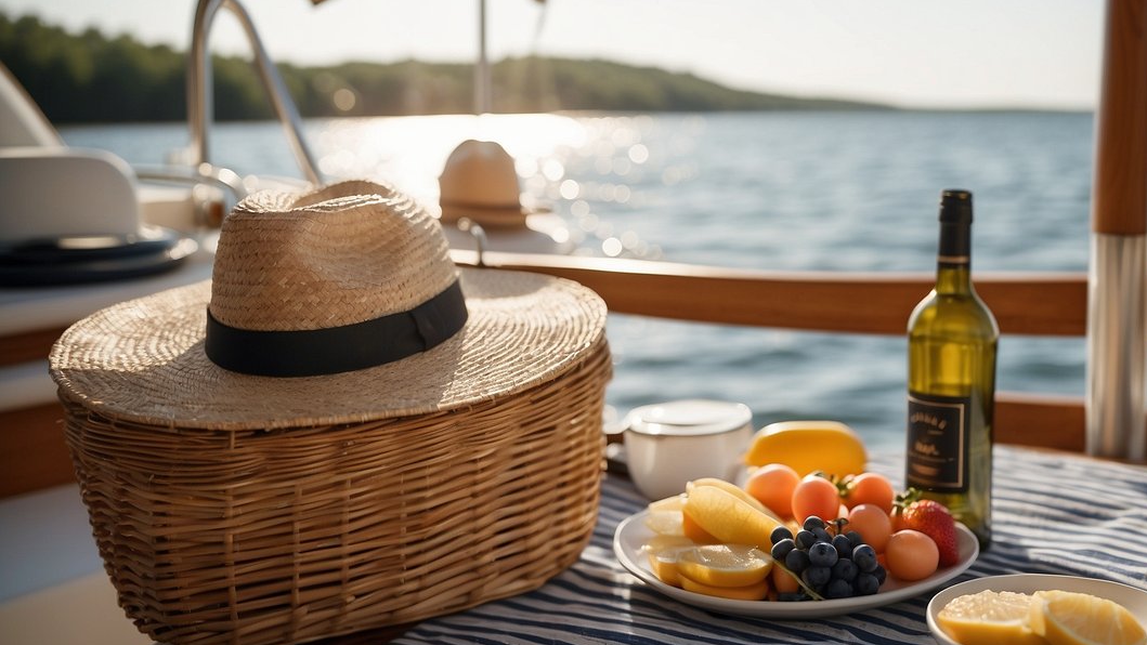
what depth is the wicker picnic basket at
A rough figure will do.
approx. 88 cm
Estimate how far from the lens the wine bottle is. A rough figure will do.
approx. 110 cm
Depth to the spot at pixel (340, 264), please. A rough figure will do.
approx. 97 cm
Depth reading at the white plate at (825, 608)? A rough figure will do.
approx. 93 cm
Give me the range from the camera to the spot at pixel (323, 224). A rough figure will do.
approx. 97 cm
